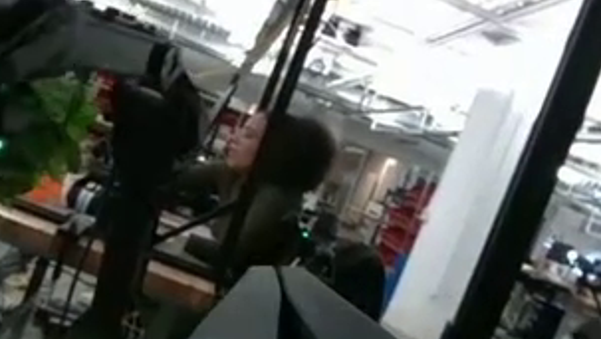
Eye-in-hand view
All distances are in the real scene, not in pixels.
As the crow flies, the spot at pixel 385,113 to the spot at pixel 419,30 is 0.75 m.
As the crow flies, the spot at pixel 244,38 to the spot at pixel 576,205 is 3.16 m.
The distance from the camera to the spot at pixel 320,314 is 0.08 m.
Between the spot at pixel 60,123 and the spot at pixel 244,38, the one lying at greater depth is the spot at pixel 244,38.
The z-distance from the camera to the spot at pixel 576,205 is 5.75 m.
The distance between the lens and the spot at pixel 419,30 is 5.59 m.
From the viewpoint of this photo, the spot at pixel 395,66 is 5.67 m away.
